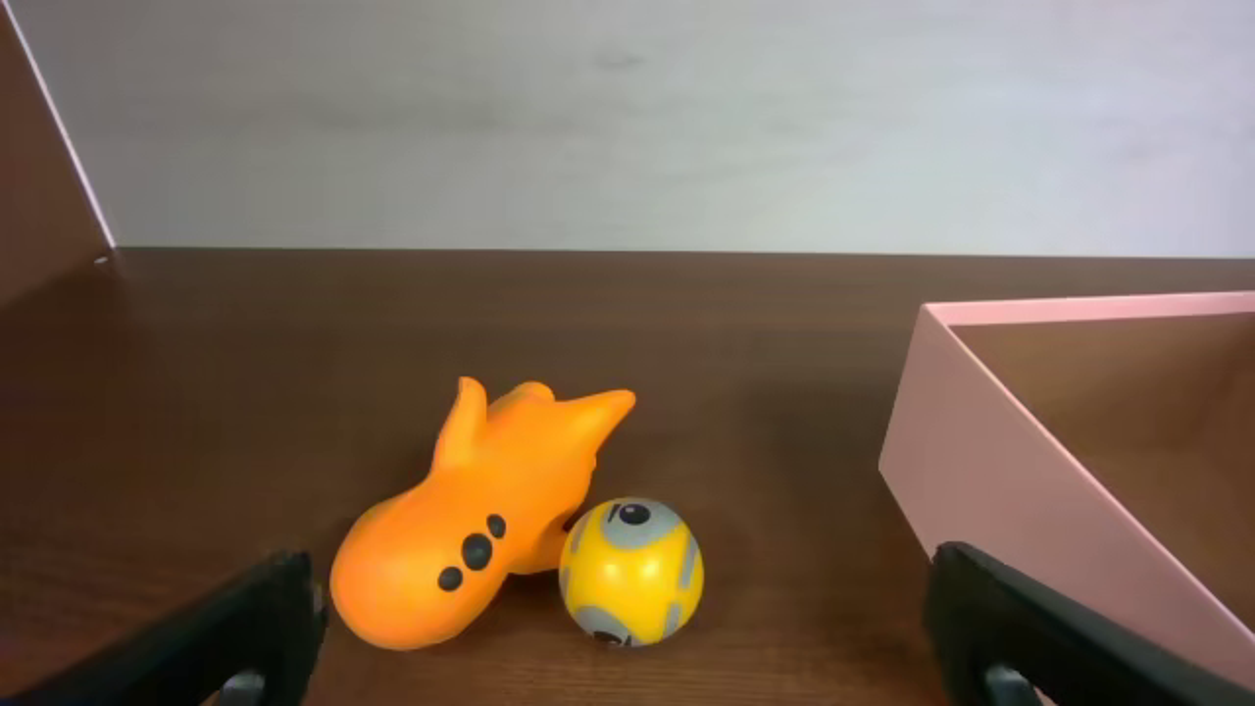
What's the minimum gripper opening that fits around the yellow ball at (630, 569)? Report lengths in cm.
about 5.6 cm
